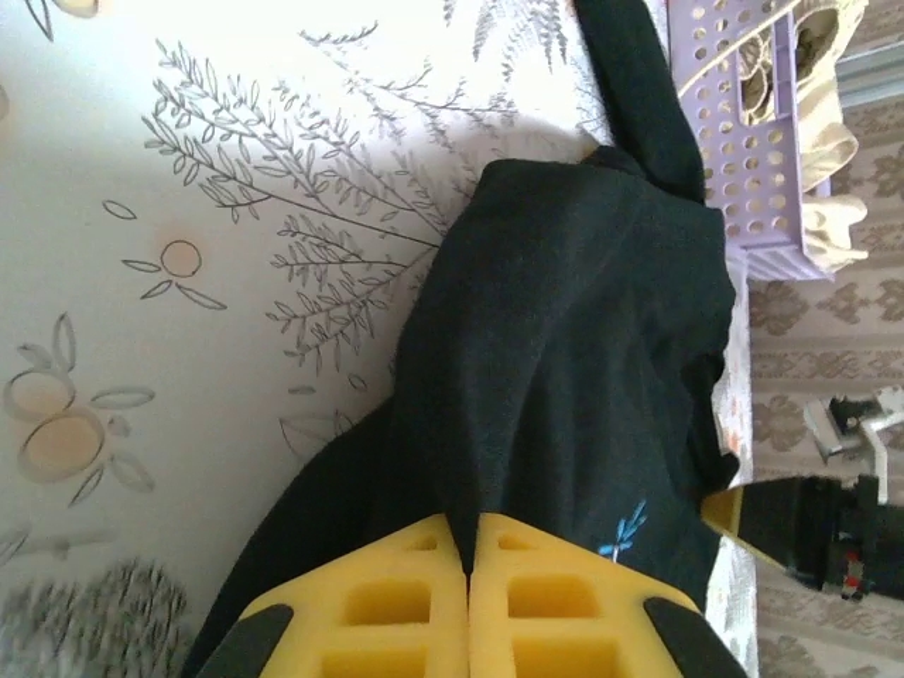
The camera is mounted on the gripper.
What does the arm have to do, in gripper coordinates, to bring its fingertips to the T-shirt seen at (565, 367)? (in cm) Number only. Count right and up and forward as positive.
[+4.1, -3.4, +12.4]

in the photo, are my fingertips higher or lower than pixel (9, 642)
Higher.

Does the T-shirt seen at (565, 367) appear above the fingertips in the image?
Yes.

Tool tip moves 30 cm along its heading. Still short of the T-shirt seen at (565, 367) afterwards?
No.

